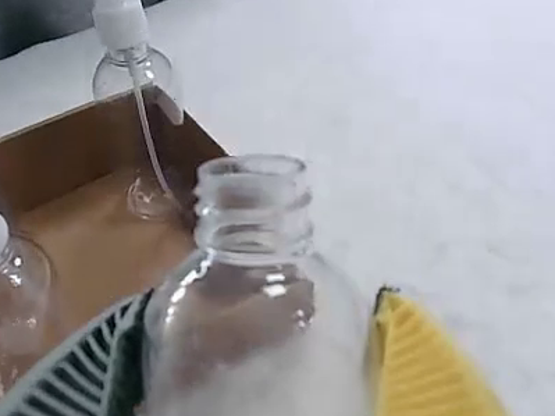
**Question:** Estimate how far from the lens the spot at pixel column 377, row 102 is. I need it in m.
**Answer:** It's 0.414m away.

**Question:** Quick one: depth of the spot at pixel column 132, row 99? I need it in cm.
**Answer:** The spot at pixel column 132, row 99 sits about 31.1cm away.

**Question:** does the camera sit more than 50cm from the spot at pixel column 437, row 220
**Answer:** No.

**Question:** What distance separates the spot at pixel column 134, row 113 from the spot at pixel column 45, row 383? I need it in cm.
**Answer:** They're about 24.5cm apart.

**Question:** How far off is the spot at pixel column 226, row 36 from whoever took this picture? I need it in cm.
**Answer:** The depth is 47.7cm.

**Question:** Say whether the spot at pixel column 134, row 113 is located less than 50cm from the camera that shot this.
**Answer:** Yes.

